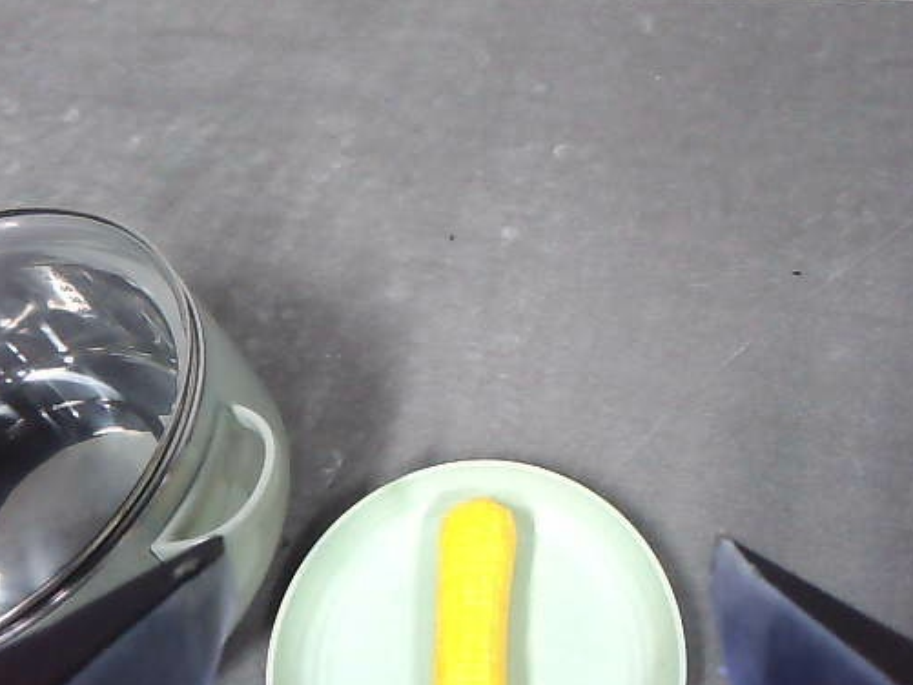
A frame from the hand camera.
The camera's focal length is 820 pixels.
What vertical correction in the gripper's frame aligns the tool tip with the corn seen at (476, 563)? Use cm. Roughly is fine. down: 15 cm
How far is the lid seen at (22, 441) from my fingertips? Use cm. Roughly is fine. 44 cm
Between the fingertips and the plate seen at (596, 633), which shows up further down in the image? the plate seen at (596, 633)
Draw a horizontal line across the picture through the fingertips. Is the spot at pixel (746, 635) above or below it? below
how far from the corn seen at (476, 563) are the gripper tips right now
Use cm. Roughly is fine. 27 cm
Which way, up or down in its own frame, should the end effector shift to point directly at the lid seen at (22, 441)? down
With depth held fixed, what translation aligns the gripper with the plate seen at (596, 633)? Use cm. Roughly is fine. right: 6 cm and down: 18 cm
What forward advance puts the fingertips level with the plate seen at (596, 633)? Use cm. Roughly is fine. 22 cm
